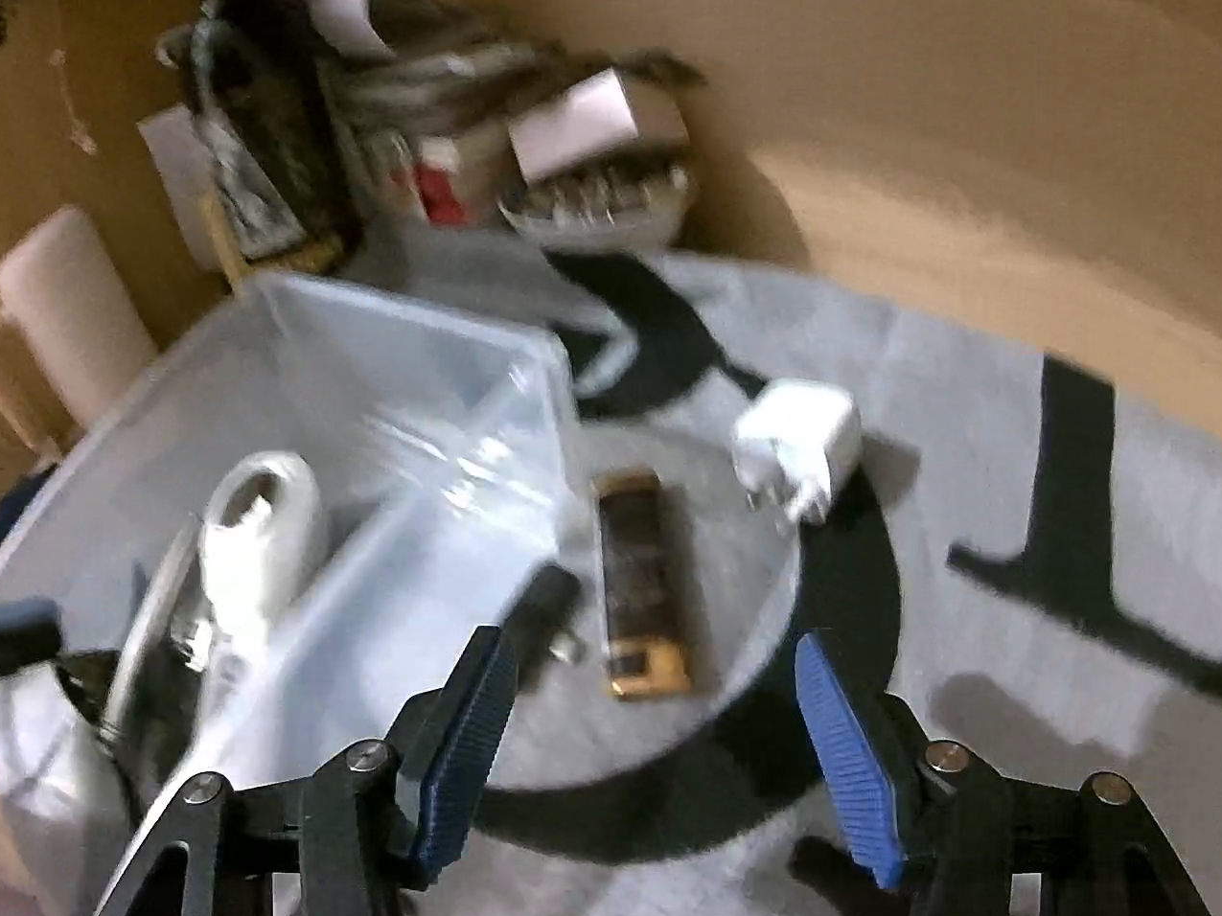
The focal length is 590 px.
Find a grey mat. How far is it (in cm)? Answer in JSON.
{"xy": [1004, 457], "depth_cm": 21.4}
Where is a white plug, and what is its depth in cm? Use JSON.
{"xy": [803, 438], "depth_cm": 18.4}
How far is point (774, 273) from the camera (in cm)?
28.7
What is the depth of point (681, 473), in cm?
21.9
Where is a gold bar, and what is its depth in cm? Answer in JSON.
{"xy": [645, 591], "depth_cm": 17.8}
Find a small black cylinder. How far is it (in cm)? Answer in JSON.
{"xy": [549, 606], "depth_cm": 18.4}
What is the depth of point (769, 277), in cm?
28.5
